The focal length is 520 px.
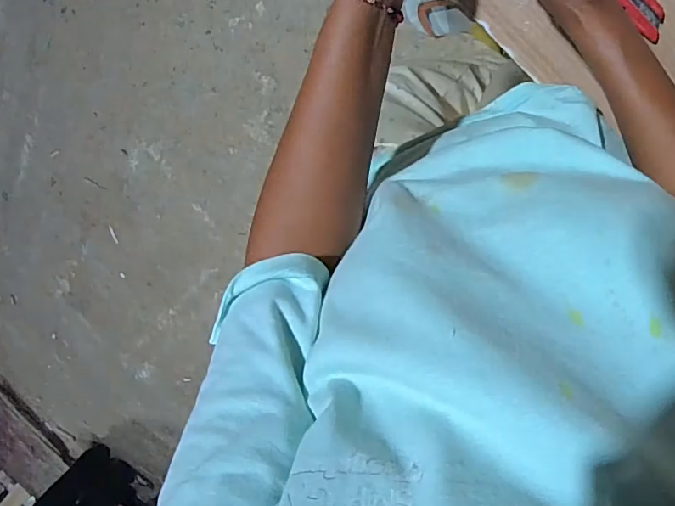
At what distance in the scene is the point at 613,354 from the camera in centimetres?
19.8

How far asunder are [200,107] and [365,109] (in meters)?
1.252

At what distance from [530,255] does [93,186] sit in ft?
6.395

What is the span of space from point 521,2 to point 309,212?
26.9 cm

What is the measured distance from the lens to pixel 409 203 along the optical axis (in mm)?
292

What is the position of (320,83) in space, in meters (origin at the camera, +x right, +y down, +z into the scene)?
(-0.013, -0.103, 0.311)

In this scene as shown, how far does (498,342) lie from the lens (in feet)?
0.665

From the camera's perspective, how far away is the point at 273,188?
321 mm

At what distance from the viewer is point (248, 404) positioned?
231 mm

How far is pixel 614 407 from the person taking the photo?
6.92 inches

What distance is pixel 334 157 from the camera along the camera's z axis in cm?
31.5

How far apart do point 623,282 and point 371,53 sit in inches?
8.01

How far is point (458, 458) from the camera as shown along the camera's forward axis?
7.23 inches

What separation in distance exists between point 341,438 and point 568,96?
0.342 metres

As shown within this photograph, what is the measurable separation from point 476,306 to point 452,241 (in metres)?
0.048

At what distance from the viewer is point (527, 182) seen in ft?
0.919

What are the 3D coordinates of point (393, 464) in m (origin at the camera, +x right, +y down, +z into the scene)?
(0.018, 0.083, 0.192)

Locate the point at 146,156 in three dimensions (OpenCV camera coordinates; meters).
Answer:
(-0.646, -0.290, 1.638)
